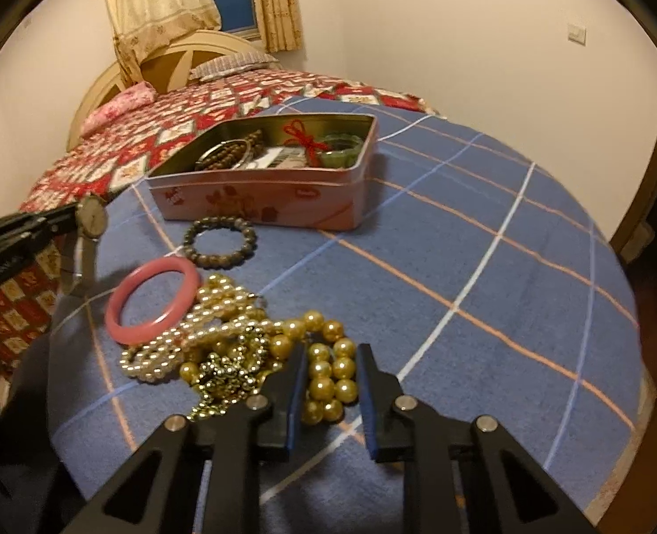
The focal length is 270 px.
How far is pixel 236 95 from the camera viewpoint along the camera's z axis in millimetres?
715

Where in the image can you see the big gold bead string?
(328, 371)

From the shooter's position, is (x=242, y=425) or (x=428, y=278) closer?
(x=242, y=425)

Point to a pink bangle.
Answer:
(151, 305)

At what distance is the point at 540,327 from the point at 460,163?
21.6 cm

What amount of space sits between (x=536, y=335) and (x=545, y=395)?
0.127ft

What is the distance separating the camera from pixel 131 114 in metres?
1.202

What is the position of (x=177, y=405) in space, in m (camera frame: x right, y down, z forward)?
(-0.078, 0.070, 0.109)

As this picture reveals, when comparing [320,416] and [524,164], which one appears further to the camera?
[524,164]

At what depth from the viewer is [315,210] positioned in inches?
7.36

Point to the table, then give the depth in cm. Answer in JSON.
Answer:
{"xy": [469, 257], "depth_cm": 17.2}

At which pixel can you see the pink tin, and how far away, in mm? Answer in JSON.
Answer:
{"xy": [266, 195], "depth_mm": 188}

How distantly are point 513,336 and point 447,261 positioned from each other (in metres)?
0.068

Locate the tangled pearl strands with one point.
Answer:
[191, 336]

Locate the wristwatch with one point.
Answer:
(91, 217)

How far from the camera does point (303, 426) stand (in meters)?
0.104

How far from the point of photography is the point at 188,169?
26.4 centimetres

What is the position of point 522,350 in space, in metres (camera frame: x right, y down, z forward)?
(0.110, 0.045, 0.118)

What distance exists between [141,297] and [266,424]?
0.509ft

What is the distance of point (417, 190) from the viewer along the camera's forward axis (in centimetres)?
23.1

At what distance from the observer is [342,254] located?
0.593ft

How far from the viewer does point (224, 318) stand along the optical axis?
0.420ft

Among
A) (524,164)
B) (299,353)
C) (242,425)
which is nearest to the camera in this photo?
(242,425)
